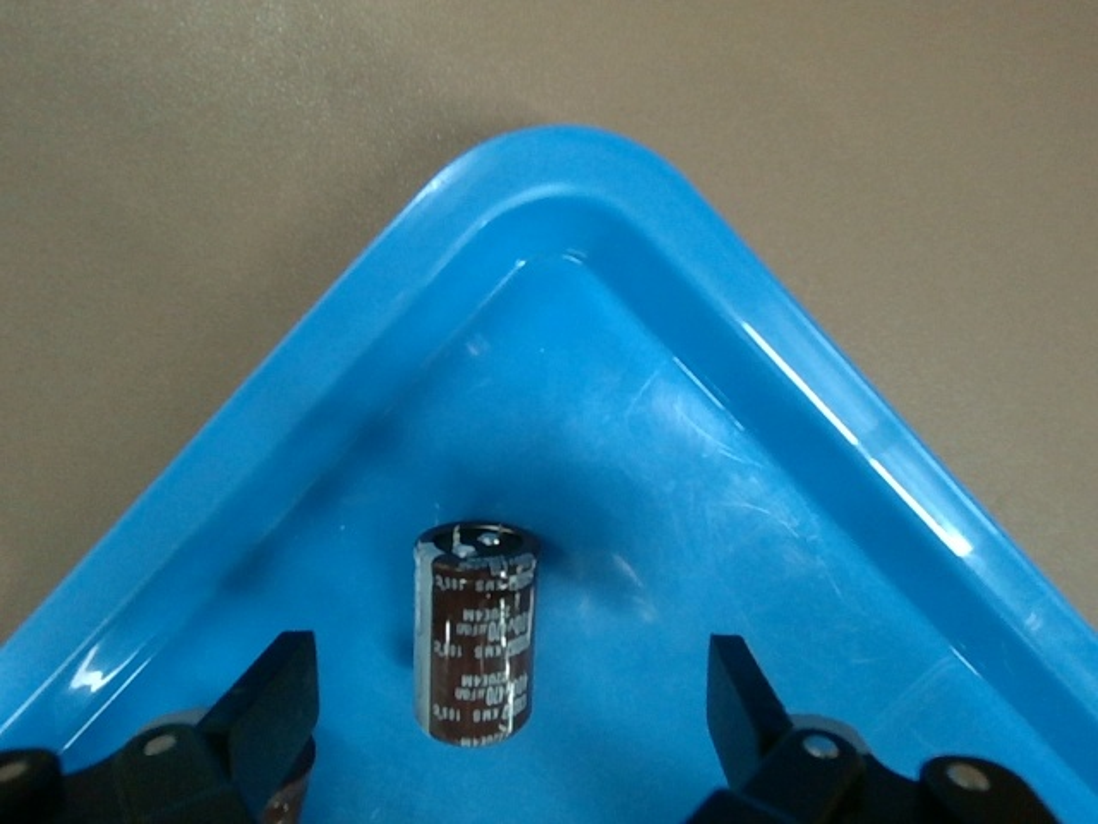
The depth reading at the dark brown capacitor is 15 centimeters.
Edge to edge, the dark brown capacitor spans 3 centimeters.
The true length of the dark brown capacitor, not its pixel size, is 5 centimeters.
